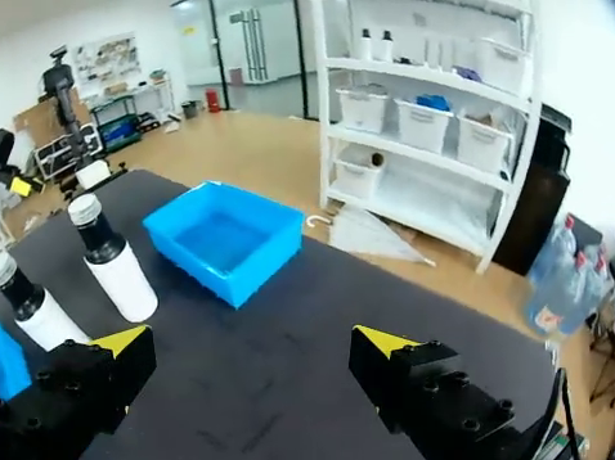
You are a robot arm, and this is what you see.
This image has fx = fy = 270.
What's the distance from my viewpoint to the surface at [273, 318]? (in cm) 35 centimeters.
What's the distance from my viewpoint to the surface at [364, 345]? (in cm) 10 centimeters.
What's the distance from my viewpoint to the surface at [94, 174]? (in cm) 192 centimeters.
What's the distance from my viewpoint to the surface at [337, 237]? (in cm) 151 centimeters.
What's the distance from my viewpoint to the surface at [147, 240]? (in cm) 47 centimeters.
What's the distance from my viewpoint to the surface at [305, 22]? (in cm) 266 centimeters.
